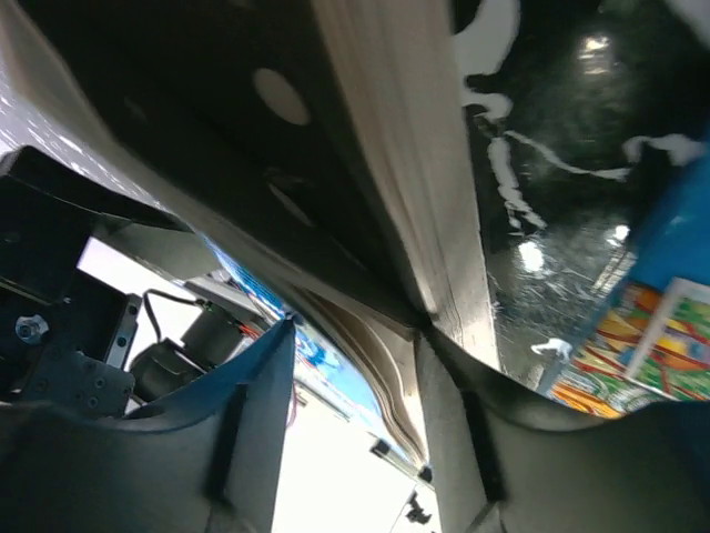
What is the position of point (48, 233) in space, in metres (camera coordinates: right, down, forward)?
(-0.151, -0.018, 0.208)

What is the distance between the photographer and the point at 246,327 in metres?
0.529

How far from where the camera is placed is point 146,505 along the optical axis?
5.2cm

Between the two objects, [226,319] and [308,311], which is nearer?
[308,311]

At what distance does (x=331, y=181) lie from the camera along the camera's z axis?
0.392 feet

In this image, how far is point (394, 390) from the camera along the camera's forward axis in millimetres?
173

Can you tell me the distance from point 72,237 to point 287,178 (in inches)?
6.00

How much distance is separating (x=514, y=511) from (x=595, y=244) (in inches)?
2.34

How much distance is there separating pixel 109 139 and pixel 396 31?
79mm

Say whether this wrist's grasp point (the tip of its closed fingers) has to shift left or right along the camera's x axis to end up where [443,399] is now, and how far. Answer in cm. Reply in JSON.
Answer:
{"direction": "right", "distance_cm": 2.1}

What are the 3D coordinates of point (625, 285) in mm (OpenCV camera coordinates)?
(42, 2, 69)

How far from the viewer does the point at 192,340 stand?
51.2 cm

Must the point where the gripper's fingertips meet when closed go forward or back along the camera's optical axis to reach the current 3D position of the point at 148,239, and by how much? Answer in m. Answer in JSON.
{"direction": "forward", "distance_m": 0.073}

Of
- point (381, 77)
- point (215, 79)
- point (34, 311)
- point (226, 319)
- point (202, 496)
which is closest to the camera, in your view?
point (202, 496)

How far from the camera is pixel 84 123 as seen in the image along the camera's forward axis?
110 millimetres

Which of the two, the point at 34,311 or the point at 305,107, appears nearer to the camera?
the point at 305,107

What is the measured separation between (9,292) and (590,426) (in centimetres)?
24.3

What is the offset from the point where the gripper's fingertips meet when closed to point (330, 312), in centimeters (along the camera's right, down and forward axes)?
(-0.8, -0.6, -0.5)

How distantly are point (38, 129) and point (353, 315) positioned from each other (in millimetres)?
357

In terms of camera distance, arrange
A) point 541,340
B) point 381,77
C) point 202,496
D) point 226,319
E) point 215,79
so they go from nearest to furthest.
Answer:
point 202,496 → point 381,77 → point 215,79 → point 541,340 → point 226,319

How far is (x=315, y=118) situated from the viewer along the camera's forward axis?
0.103 metres

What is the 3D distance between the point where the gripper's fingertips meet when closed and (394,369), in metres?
0.028

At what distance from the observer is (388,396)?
17.3cm

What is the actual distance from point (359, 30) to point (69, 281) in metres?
0.202

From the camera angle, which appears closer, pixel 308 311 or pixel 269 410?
pixel 269 410

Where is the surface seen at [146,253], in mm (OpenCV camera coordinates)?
(-114, -10, 233)

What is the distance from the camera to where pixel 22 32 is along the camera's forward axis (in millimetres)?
103
